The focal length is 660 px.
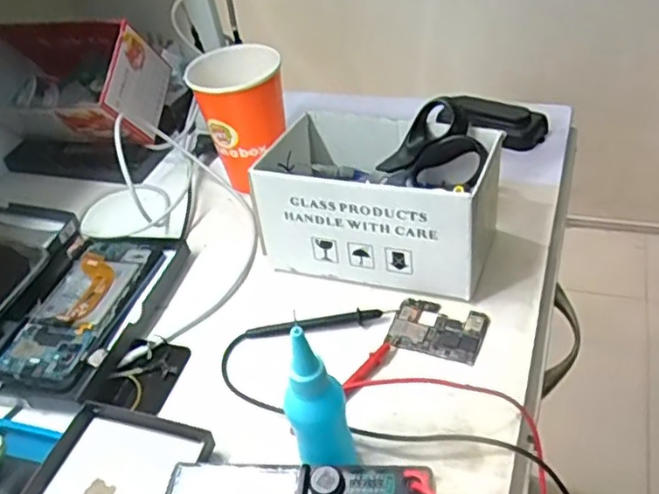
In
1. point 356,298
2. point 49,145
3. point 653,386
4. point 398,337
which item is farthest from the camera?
point 653,386

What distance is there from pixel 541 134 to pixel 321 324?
1.042 feet

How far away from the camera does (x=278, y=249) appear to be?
552 mm

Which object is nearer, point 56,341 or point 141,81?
point 56,341

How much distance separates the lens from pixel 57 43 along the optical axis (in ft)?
2.411

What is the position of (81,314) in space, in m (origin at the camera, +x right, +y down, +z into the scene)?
(-0.201, 0.055, 0.533)

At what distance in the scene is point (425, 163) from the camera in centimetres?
52.1

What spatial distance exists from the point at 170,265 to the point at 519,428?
0.324 m

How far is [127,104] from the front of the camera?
26.22 inches

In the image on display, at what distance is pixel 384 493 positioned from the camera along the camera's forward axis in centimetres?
35.2

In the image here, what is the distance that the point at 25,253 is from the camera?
0.560 m

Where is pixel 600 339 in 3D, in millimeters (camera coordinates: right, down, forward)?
(591, 203, 1430)

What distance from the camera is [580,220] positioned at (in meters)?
1.649

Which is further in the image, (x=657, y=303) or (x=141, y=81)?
(x=657, y=303)

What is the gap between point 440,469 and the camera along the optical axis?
403 mm

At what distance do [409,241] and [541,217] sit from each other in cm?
15.1

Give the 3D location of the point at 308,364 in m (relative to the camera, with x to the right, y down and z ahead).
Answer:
(-0.011, 0.062, 0.349)

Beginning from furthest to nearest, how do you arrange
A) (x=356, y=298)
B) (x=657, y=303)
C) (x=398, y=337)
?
1. (x=657, y=303)
2. (x=356, y=298)
3. (x=398, y=337)

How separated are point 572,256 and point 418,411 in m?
1.247

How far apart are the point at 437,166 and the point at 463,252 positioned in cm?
8.9

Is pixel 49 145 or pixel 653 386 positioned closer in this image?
pixel 49 145

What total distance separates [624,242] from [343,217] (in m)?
1.283

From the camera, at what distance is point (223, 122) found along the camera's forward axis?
1.977 ft
